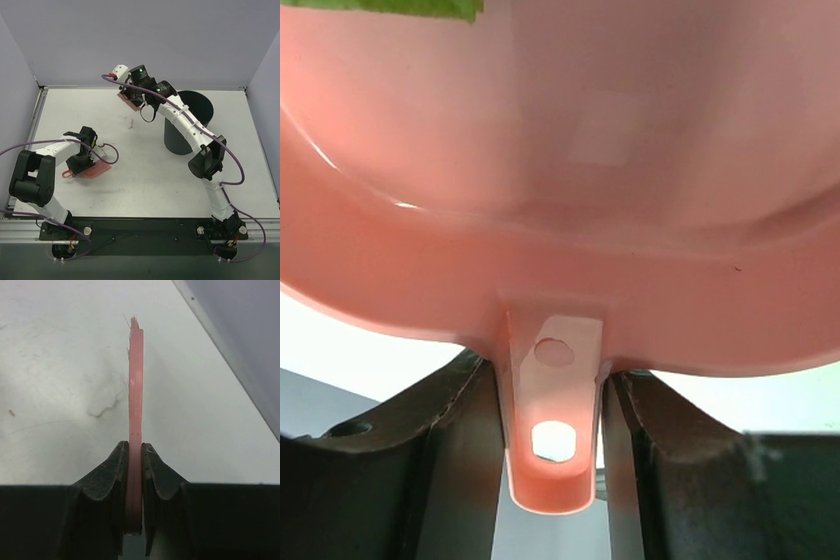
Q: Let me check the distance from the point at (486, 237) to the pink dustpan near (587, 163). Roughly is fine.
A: 3cm
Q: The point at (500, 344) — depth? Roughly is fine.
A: 11cm
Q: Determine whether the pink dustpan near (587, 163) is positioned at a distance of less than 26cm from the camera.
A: yes
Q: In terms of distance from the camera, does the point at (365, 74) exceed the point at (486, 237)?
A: no
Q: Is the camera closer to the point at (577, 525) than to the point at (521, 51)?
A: no
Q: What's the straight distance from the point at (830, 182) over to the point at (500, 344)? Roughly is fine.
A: 8cm
